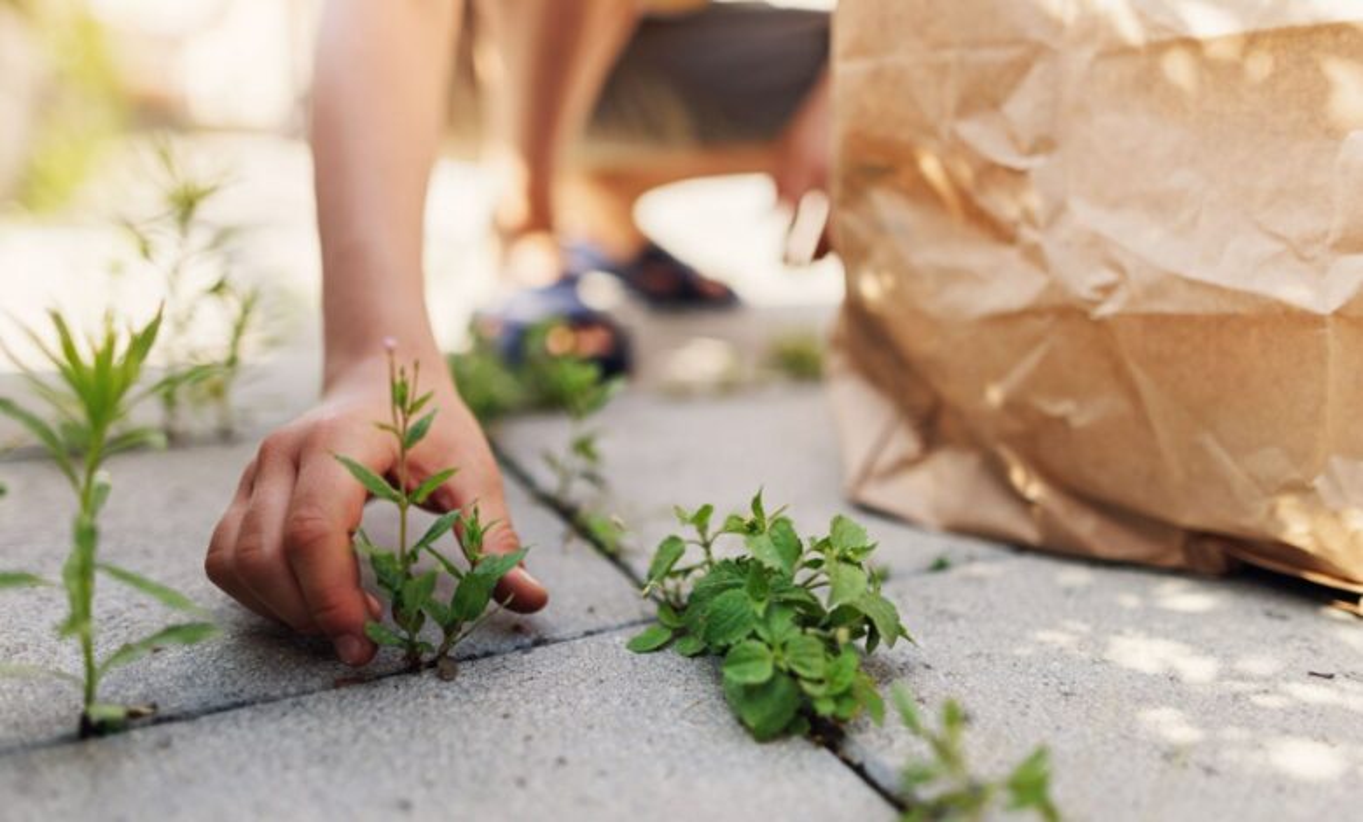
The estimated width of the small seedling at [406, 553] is 2.4 inches.
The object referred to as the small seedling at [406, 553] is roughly 4.7 inches long.
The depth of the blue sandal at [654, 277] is 54.2 inches.
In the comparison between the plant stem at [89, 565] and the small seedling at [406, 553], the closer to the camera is the plant stem.
